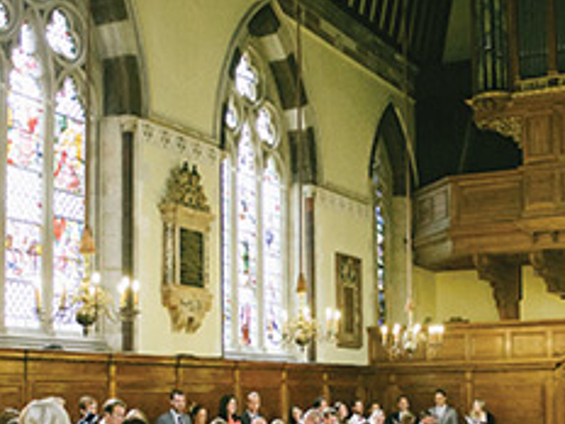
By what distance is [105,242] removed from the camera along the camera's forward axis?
1217cm

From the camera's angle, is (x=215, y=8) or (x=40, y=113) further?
(x=215, y=8)

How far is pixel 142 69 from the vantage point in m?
12.8

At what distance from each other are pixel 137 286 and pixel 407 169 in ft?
30.1

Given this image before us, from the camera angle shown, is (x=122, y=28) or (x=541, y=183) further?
(x=541, y=183)

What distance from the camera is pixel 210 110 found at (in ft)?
46.0

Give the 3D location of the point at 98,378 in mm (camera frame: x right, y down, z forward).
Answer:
(-2175, 1981, 11238)

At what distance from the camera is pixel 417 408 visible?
16884mm

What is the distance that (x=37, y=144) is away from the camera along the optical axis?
38.5 ft

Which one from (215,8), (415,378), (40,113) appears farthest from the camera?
(415,378)

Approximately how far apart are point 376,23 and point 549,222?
211 inches

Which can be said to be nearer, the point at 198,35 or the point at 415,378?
the point at 198,35

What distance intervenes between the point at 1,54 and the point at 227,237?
462cm

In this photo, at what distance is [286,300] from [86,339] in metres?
4.99

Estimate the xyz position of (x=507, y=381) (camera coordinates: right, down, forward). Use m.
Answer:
(3.89, 2.92, 16.15)

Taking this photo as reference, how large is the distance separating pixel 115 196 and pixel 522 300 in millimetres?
9784

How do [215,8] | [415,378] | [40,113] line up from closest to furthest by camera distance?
[40,113]
[215,8]
[415,378]

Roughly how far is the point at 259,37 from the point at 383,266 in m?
5.64

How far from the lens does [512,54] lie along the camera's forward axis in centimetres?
1673

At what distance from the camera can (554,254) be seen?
1684cm

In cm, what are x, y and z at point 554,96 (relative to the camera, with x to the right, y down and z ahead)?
(459, -193, 1631)

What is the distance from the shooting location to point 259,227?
15.6 metres

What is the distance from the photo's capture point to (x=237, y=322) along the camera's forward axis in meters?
14.6
